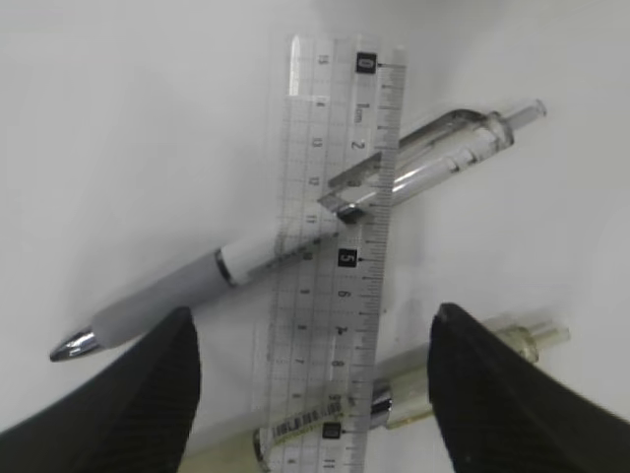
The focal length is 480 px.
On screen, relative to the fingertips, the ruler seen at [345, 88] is higher.
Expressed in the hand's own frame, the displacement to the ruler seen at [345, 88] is 1.0 cm to the right, 5.1 cm up and 3.5 cm forward.
